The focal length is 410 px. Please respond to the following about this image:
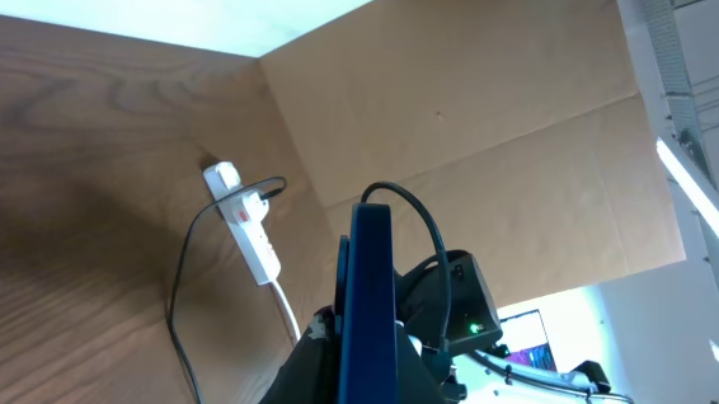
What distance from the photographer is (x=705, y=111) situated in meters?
2.72

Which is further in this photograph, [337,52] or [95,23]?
[337,52]

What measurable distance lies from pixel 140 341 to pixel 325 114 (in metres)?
0.69

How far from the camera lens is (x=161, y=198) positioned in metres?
0.53

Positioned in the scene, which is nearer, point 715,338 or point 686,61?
point 686,61

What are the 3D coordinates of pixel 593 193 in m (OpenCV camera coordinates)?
(0.521, -0.018, 0.912)

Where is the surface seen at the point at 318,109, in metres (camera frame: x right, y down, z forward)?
(-0.100, -0.223, 1.001)

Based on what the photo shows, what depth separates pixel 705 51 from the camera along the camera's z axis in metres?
2.63

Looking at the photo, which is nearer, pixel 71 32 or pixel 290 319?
pixel 71 32

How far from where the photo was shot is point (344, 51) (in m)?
0.95

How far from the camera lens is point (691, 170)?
2815 mm

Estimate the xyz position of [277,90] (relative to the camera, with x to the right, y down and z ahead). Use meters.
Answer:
(-0.202, -0.274, 1.014)

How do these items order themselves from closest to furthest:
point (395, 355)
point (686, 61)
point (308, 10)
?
point (395, 355) < point (308, 10) < point (686, 61)

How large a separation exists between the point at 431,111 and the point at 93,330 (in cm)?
76.8

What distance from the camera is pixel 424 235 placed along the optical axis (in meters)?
1.02

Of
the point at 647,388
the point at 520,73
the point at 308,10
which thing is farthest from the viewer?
the point at 647,388

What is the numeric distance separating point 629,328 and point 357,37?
12.065 ft

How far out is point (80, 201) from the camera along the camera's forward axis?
1.368ft

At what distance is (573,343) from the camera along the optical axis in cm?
354.9

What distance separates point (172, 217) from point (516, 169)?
28.61 inches

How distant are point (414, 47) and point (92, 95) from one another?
65.6 centimetres

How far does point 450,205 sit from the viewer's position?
0.99 m

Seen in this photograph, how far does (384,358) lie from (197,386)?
1.602 feet
